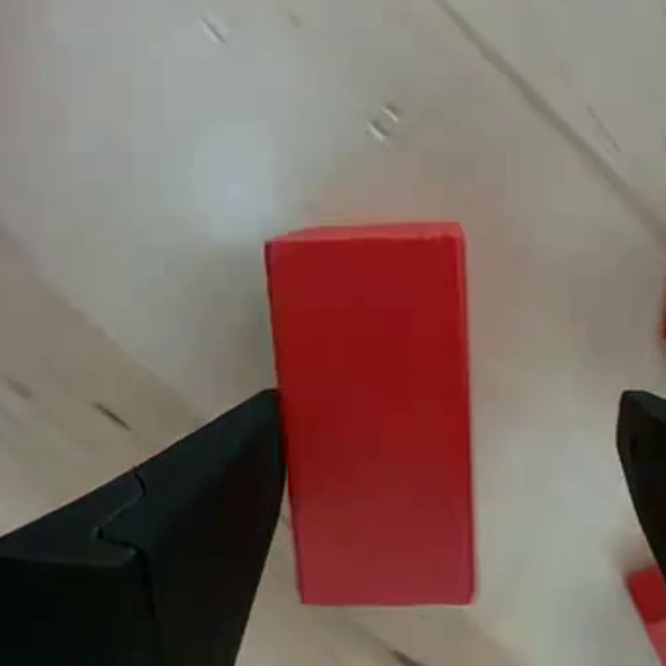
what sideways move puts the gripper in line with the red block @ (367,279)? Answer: left 1.7 cm
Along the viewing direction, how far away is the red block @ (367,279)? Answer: 9.5 cm
